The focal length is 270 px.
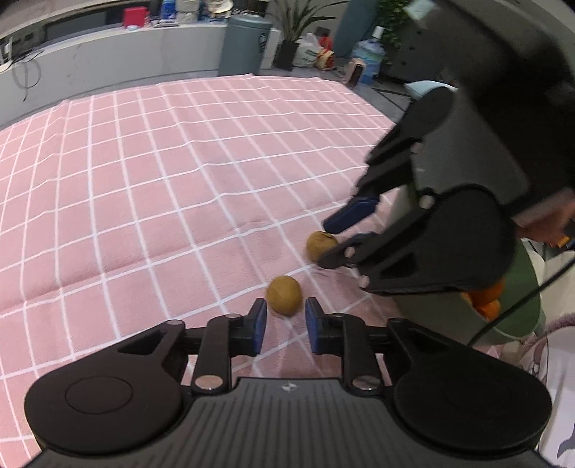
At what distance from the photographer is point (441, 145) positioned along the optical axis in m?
0.12

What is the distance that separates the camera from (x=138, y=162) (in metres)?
0.24

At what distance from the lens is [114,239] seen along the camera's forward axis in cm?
18.3

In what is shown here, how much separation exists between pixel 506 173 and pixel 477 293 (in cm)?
14.3

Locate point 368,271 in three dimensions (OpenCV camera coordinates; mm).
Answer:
(44, 17, 145)

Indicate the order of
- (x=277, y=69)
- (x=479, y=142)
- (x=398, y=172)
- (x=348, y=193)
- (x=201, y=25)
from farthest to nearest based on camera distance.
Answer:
(x=277, y=69) → (x=201, y=25) → (x=348, y=193) → (x=398, y=172) → (x=479, y=142)

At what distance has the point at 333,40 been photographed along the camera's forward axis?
6.186 feet

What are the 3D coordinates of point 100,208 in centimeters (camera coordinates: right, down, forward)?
(-16.8, -2.9, 19.4)

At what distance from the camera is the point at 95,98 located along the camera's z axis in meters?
0.29

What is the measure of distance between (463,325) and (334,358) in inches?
3.79

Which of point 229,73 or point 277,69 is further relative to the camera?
point 277,69

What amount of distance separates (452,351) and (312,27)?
94.35 inches

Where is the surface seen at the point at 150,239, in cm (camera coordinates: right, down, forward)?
(-11.0, -0.1, 19.3)

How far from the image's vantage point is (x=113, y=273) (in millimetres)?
168

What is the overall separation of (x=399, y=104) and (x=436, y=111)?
2.25 metres

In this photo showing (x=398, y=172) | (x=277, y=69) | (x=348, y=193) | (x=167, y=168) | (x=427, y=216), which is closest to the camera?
(x=427, y=216)

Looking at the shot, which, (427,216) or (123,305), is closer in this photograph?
(427,216)

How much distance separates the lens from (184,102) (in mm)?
328

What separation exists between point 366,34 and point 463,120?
270.0 cm

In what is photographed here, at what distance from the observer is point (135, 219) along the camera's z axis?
0.655 feet

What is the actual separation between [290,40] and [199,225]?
1924mm

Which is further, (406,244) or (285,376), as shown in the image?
(285,376)

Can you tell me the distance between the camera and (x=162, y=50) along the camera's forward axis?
42.04 inches
